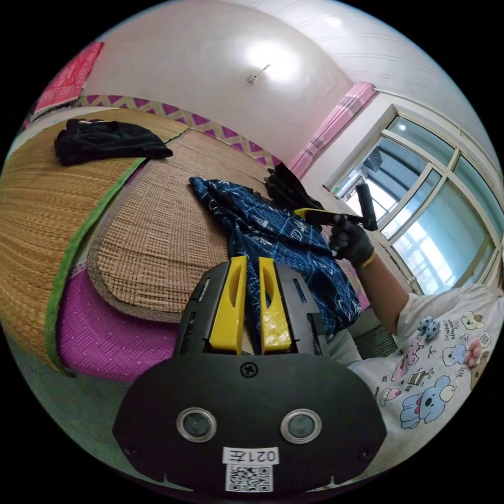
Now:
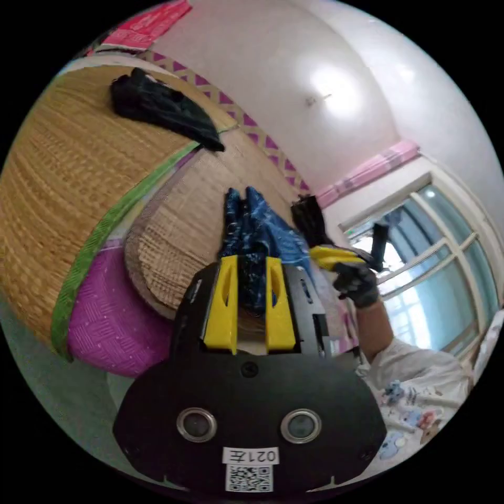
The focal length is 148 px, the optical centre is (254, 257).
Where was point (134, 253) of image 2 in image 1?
[94, 266]
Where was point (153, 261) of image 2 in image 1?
[112, 268]
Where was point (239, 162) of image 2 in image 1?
[195, 159]
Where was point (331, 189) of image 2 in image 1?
[303, 154]
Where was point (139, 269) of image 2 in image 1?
[100, 278]
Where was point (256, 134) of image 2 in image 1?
[212, 129]
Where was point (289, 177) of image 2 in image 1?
[258, 158]
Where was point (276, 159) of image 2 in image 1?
[240, 145]
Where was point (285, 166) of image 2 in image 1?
[251, 149]
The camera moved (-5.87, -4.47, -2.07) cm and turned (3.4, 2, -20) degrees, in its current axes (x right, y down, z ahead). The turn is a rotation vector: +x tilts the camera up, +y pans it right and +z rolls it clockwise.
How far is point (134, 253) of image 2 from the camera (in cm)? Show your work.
In image 1: (94, 266)
Lens distortion: too large to triangulate
Depth ≈ 13.0 cm
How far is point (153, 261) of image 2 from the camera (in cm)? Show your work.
In image 1: (112, 268)
Lens distortion: too large to triangulate
Depth ≈ 14.6 cm
